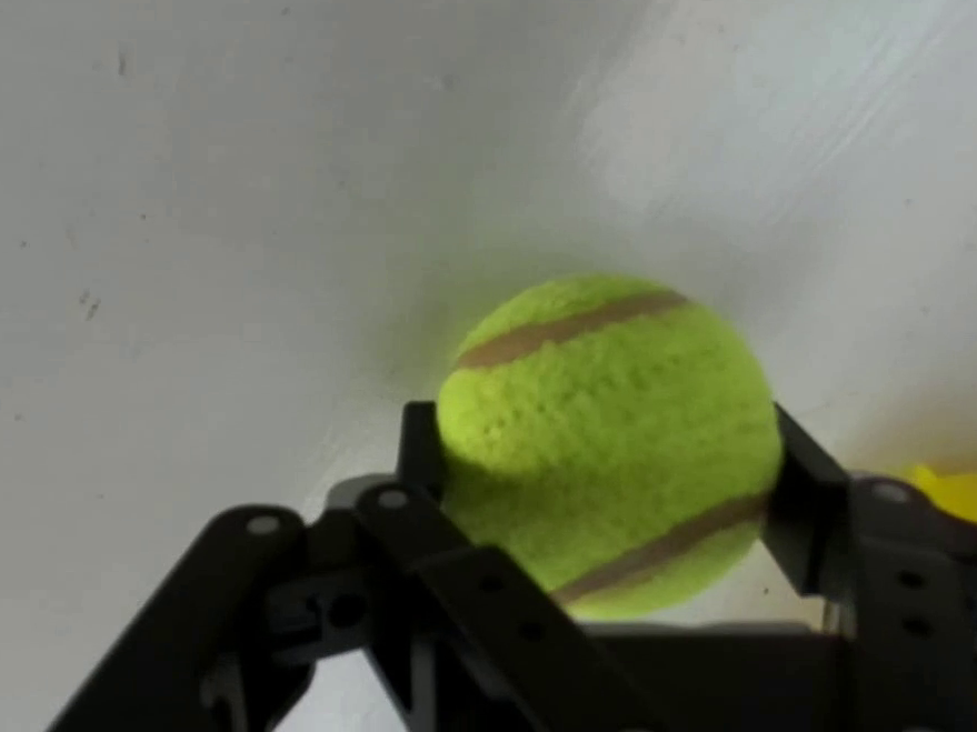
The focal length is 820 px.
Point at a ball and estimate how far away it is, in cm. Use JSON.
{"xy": [606, 444], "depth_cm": 13.1}
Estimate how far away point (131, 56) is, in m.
0.158
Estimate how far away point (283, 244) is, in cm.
17.4
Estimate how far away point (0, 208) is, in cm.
16.9
